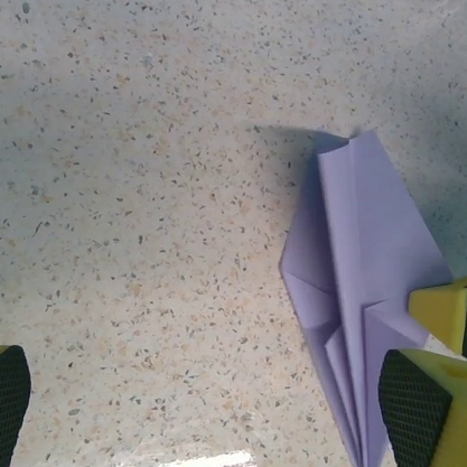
the paper near x=360, y=249 lateral offset:
10 centimetres to the right
the paper near x=360, y=249 distance to camera:
27 centimetres
